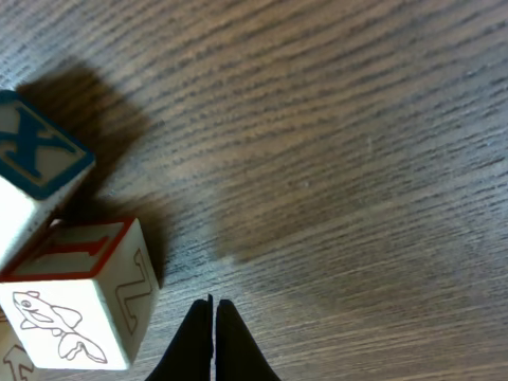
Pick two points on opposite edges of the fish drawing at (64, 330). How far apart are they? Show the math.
Actual size ≈ 2.9 cm
Opposite edges: (14, 294), (106, 361)
Size in pixels = √((106 − 14)² + (361 − 294)²) = 114 px
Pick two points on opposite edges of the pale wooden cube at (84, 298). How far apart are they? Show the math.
Actual size ≈ 4.3 cm
Opposite edges: (4, 307), (158, 290)
Size in pixels = √((158 − 4)² + (307 − 290)²) = 155 px
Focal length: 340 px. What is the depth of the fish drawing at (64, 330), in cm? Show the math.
Depth = focal length × actual size ÷ size in pixels = 340 × 2.9 ÷ 114 = 8.6 cm
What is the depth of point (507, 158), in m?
0.08
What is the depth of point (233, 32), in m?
0.08
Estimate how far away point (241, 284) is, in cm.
11.0
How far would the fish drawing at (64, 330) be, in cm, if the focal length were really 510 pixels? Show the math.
Depth = focal length × actual size ÷ size in pixels = 510 × 2.9 ÷ 114 = 13.0 cm
